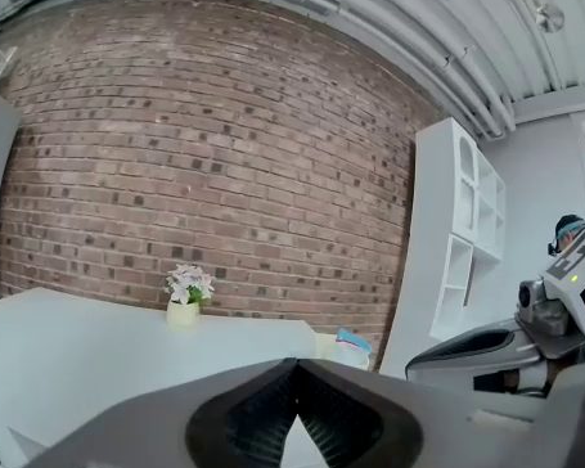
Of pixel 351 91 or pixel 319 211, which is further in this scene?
pixel 351 91

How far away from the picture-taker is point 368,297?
3.149 feet

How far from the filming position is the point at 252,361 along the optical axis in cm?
41.9

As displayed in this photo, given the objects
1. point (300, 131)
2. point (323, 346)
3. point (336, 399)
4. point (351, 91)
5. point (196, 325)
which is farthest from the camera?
point (351, 91)

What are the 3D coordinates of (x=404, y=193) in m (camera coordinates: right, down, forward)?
(0.660, -0.257, 1.075)

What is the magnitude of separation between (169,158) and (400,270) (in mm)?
1277

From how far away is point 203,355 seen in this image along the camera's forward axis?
40.0cm

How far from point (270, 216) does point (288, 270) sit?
239mm

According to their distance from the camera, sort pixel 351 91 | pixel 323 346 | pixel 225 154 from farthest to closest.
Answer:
pixel 351 91 → pixel 225 154 → pixel 323 346

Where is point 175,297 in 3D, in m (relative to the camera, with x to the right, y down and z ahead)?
(-0.343, 0.176, 0.493)

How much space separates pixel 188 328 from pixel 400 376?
1053mm

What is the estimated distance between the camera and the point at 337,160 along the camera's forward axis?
0.92 meters

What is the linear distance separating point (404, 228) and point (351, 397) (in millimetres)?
1204

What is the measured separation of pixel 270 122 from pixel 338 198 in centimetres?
45.5

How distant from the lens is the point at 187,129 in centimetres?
69.1

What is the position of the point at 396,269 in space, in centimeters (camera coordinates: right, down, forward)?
(60.8, 19.2, 103.9)

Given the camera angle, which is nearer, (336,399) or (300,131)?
(336,399)

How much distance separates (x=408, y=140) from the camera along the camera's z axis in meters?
1.11

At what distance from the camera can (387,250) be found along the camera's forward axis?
101.3 cm

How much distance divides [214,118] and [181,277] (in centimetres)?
63.3

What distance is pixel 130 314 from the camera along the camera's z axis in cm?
50.5

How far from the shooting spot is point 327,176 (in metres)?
0.89

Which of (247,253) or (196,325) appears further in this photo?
(247,253)
